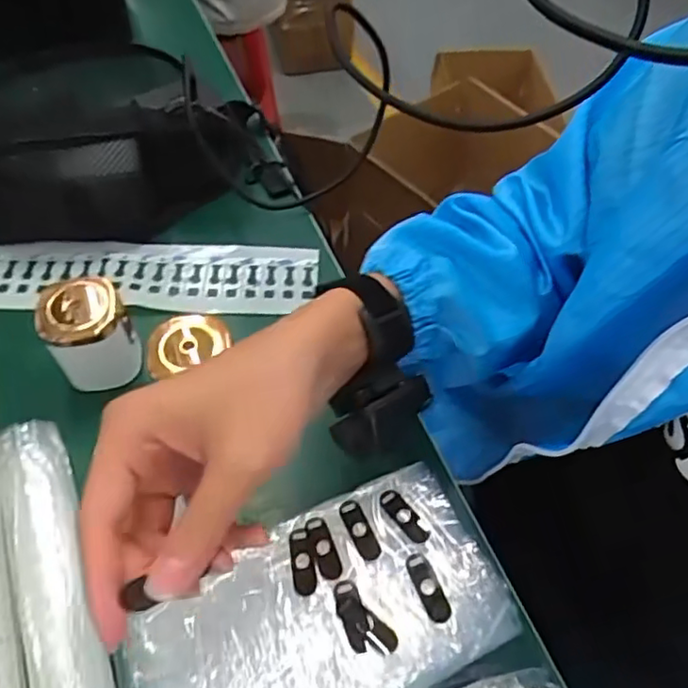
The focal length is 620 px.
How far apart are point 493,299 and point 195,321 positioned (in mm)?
202

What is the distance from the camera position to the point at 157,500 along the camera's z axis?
29.7 cm

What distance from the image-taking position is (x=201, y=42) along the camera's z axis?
82.8 centimetres

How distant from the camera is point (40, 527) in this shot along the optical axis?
0.374 m

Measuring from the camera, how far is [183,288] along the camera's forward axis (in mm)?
535

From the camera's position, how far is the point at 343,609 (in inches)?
14.32

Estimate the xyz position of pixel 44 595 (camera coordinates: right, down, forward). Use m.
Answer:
(-0.171, 0.144, 0.353)

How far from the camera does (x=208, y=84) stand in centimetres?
86.3

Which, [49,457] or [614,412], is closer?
[614,412]

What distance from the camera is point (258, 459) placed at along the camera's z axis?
28.0 cm

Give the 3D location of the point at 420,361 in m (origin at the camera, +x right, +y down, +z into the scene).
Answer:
(0.046, 0.011, 0.372)

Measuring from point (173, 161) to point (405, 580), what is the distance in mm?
404

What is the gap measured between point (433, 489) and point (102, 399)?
0.261m

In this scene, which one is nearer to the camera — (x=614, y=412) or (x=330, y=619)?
(x=614, y=412)

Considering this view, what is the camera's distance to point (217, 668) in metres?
0.348

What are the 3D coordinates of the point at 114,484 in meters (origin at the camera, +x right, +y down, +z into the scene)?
(-0.097, 0.060, 0.261)

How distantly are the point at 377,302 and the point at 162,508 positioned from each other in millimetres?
152

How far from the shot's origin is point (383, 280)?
1.151ft

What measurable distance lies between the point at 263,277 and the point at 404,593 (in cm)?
29.2

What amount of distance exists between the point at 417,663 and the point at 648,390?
19.8 centimetres

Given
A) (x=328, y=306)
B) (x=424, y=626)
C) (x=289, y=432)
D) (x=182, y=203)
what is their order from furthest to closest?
(x=182, y=203)
(x=424, y=626)
(x=328, y=306)
(x=289, y=432)

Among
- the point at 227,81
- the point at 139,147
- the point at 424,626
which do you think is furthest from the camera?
the point at 227,81

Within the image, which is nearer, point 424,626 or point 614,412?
point 614,412
